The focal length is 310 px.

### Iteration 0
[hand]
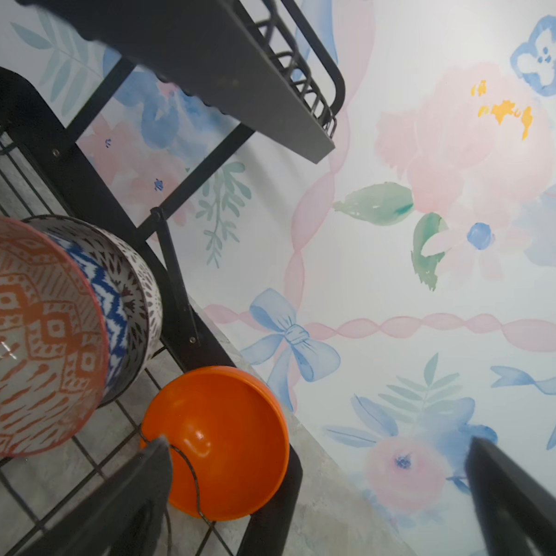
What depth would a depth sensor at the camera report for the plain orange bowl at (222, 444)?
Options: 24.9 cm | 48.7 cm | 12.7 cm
24.9 cm

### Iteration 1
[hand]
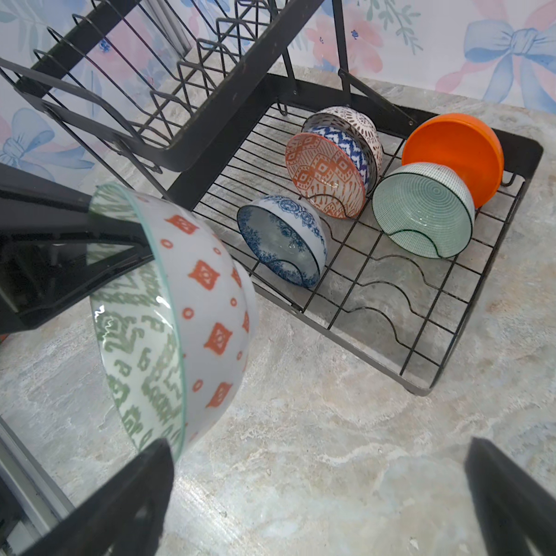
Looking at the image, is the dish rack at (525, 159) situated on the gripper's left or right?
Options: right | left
right
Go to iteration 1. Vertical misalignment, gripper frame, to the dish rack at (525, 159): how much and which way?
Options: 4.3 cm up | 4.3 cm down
4.3 cm up
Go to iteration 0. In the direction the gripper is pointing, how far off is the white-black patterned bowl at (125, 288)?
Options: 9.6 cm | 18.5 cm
9.6 cm
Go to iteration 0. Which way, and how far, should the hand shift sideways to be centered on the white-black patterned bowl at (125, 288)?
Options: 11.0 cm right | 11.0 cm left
11.0 cm left
